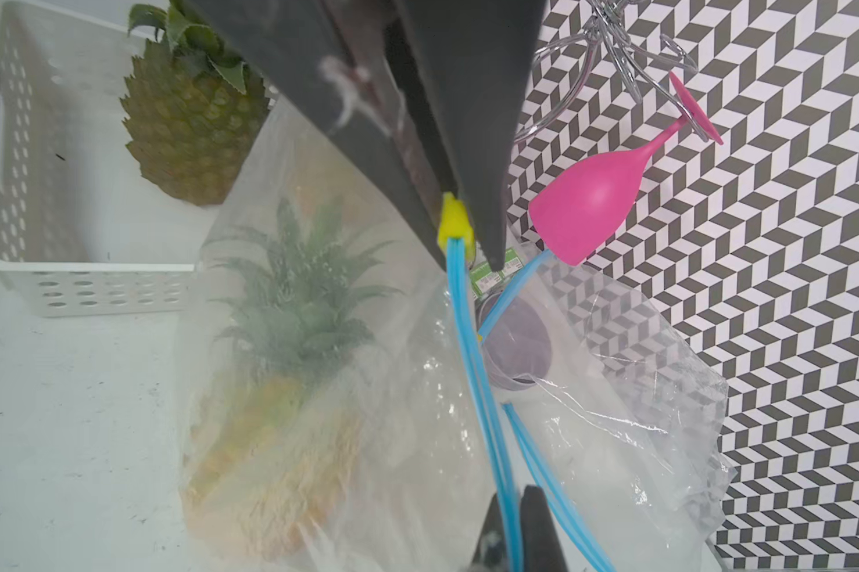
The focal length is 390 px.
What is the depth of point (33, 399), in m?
0.260
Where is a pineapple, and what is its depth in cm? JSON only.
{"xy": [194, 101], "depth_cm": 29.5}
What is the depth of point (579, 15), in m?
0.521
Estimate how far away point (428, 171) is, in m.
0.087
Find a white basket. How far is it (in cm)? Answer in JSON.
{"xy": [67, 222], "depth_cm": 30.9}
